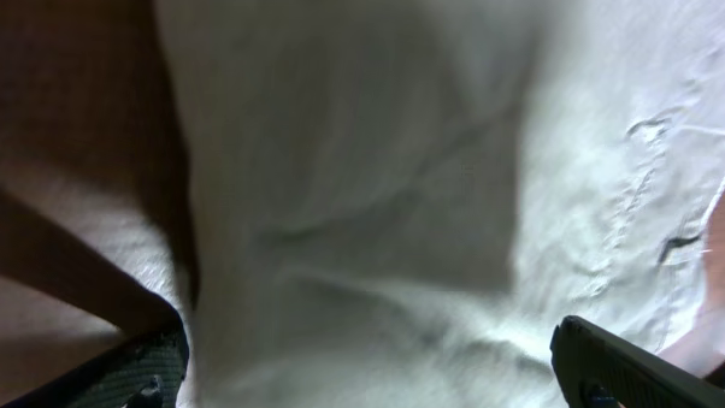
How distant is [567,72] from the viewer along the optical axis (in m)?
0.138

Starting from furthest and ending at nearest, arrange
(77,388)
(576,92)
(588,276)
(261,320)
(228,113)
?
(588,276)
(576,92)
(261,320)
(228,113)
(77,388)

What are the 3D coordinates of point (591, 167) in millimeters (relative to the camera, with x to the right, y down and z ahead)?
(100, -16, 168)

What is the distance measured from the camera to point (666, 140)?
197 millimetres

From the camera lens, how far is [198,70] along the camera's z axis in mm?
78

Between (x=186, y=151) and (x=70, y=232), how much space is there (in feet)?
0.088

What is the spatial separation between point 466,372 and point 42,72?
0.175m

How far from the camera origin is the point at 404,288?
0.434 ft

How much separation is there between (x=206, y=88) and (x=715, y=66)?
0.249 meters

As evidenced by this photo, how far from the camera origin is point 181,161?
83 mm

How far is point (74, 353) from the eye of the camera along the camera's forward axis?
0.085 m

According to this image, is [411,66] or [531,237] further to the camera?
[531,237]

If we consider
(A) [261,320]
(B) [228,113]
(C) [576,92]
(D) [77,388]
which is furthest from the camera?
(C) [576,92]

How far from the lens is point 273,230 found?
3.93 inches

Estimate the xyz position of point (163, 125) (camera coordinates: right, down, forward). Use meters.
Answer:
(-0.040, -0.016, 0.078)

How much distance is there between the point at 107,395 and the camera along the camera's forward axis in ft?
0.228

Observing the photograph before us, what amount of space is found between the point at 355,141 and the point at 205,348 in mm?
66

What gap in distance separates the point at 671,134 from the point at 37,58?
0.828ft

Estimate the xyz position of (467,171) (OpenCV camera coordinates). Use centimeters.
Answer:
(3.5, -1.1, 12.9)

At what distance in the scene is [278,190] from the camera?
0.096 meters

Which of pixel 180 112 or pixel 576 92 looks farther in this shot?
pixel 576 92

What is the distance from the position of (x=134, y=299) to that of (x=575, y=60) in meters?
0.154
